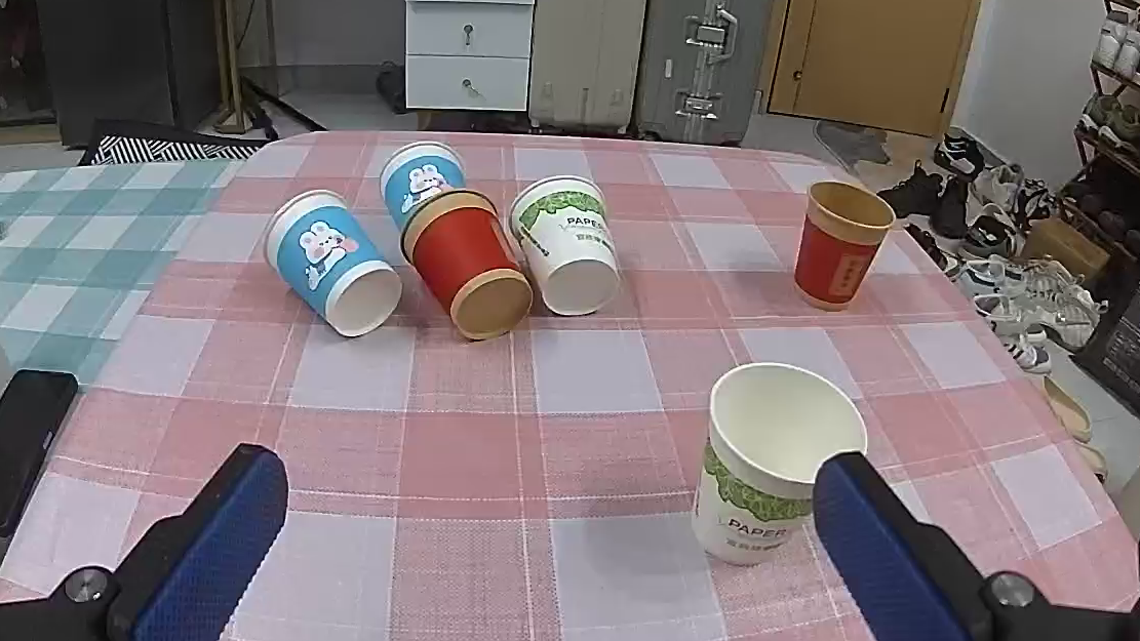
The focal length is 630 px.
- Which one is farther, camera-wise: the black phone or the white-green cup at (778, 423)?
- The black phone
- What's the red cup at (453, 242)'s width? Roughly is fine.
- 0.06 metres
- What is the maximum extent of the red cup at (453, 242)? Roughly is fine.
- 0.10 metres
- how far away is the red cup at (453, 242) from the camera in this shot
Roughly is fine.
- 0.41 metres
